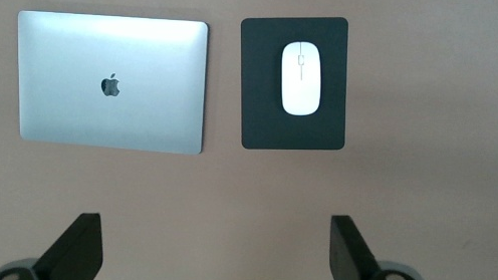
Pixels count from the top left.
(1) How far forward until the jaws are level with the mouse @ 300,56? Reply in plain English.
Solution: 42.2 centimetres more.
(2) For alignment with the mouse @ 300,56, what lateral step should the arm take? Reply in plain English.
Solution: About 9.9 centimetres right.
